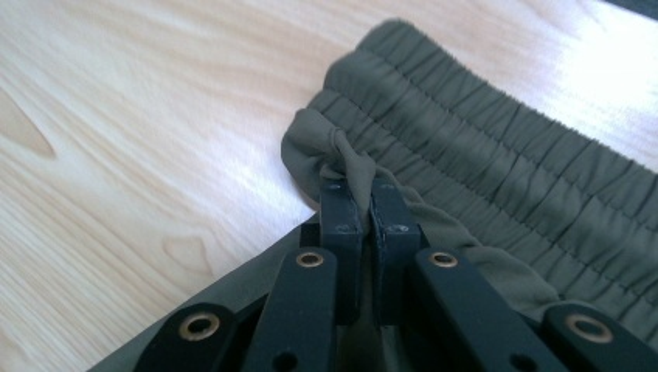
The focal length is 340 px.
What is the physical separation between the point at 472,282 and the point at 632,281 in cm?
6.1

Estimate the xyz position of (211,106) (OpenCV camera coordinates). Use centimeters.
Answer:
(-4.9, -3.4, 14.2)

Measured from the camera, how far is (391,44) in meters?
0.132

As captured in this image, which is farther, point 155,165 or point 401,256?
point 155,165

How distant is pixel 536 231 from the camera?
99 mm

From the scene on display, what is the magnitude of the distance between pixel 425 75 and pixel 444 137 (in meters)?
0.028

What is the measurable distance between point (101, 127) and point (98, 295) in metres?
0.069

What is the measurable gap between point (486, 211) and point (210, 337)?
0.285ft

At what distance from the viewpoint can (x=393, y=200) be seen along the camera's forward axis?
0.091 metres

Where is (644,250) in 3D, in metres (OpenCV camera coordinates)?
(0.087, 0.017, 0.092)

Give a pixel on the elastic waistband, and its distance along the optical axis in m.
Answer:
[480,146], 0.111 m

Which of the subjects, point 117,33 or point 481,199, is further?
point 117,33

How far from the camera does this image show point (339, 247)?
7.9cm

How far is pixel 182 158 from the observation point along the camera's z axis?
0.134 m

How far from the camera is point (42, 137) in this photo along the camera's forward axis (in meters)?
0.141

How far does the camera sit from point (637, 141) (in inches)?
4.73

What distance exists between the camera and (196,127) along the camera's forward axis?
0.455 feet
